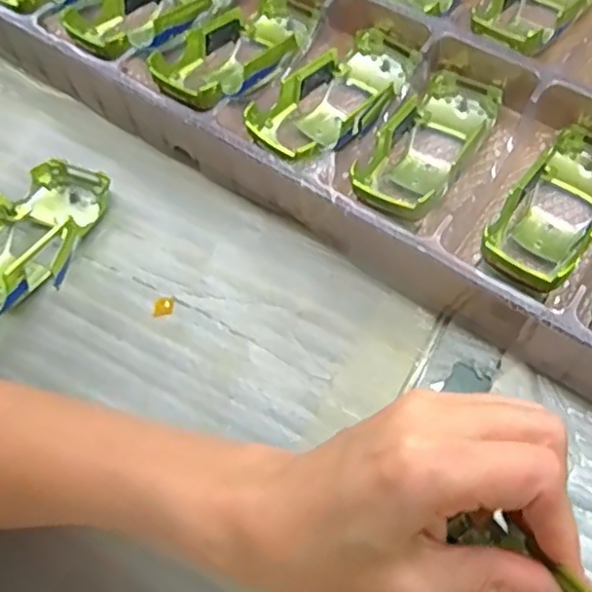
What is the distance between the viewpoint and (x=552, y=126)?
0.393 meters

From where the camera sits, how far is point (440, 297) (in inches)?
14.33

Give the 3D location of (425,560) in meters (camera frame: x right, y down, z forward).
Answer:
(0.041, 0.079, 0.197)

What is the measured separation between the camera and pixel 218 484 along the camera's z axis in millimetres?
235

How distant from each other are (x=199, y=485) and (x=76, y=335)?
19.7cm

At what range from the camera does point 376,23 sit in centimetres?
43.7

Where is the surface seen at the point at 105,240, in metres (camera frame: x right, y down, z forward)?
(-0.114, -0.039, 0.431)

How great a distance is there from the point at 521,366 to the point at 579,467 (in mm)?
59

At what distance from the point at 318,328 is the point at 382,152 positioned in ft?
0.376

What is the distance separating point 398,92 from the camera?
404 mm

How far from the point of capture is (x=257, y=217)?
0.417 metres

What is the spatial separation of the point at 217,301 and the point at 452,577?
239mm

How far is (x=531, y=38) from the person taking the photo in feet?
1.230

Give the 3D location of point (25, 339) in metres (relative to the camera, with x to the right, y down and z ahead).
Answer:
(-0.150, 0.021, 0.412)

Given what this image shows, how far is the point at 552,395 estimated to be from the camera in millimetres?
333

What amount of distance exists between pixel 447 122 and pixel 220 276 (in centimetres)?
18.2

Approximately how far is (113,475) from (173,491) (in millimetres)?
26

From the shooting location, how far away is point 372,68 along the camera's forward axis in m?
0.434
